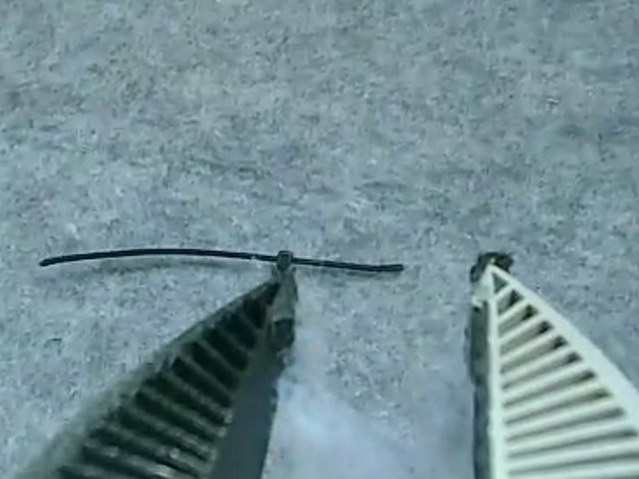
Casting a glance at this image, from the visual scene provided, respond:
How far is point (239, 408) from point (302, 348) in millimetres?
115

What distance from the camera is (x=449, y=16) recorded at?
246 mm

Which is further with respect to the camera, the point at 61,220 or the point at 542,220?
the point at 61,220

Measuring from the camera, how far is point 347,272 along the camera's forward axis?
0.23 m

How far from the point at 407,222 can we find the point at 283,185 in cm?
4.0

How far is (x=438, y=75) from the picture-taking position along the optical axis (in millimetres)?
241

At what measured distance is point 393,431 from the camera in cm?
21.2

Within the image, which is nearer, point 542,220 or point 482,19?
point 542,220

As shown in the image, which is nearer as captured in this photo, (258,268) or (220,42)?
(258,268)

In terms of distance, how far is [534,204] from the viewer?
8.80 inches

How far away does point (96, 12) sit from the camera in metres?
0.27

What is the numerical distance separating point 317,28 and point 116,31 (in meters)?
0.07

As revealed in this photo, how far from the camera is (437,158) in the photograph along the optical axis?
23.3cm

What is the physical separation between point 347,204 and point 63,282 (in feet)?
0.30

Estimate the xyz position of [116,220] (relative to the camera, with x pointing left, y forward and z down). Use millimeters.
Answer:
(64, 246, -6)

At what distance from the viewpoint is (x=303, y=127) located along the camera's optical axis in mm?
244

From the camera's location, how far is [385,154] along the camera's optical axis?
9.30 inches

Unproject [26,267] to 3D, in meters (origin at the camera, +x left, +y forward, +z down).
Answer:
(0.092, 0.247, 0.009)

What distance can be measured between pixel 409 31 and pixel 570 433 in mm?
181

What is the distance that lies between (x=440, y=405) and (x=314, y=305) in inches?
1.75

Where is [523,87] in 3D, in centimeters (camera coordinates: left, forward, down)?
(-6.2, 23.4, -4.6)
